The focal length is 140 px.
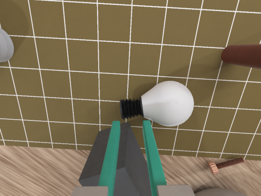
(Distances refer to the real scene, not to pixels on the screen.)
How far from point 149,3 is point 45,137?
239mm

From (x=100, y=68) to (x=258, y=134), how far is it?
25.3cm

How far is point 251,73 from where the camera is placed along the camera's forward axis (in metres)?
0.179

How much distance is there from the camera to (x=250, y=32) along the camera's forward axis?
0.536ft

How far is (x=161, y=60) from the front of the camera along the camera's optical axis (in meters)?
0.176

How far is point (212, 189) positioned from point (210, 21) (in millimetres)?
248

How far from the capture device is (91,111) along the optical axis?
0.203m

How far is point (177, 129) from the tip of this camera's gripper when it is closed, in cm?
9.3

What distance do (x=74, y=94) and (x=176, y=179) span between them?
0.223 meters

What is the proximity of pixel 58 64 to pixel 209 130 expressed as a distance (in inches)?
9.27

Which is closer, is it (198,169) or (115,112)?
(115,112)

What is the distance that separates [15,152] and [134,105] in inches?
8.91

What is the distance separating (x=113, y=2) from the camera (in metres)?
0.156

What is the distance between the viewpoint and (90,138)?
0.718ft

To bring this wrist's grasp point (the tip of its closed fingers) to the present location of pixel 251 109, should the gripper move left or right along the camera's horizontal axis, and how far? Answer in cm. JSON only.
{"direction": "right", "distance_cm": 17.0}

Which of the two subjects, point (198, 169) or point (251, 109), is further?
point (198, 169)

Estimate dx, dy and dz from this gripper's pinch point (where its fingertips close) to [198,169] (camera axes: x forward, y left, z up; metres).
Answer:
(0.084, -0.115, -0.091)

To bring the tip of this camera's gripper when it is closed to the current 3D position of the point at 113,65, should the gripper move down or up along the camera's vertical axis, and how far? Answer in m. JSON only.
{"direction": "up", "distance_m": 0.074}

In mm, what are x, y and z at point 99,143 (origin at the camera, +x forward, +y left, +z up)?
(179, 39, -59)

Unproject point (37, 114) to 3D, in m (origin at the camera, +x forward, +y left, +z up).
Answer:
(0.206, 0.139, -0.025)

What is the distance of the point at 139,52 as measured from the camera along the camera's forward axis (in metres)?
0.174

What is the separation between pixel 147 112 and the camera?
15.4 cm

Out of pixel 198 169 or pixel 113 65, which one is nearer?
pixel 113 65

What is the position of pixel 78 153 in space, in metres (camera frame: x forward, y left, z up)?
(0.230, 0.086, -0.092)

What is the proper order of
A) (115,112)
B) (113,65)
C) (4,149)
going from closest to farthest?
(113,65)
(115,112)
(4,149)

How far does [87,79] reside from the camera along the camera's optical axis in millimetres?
187

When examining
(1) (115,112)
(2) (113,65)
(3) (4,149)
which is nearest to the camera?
(2) (113,65)
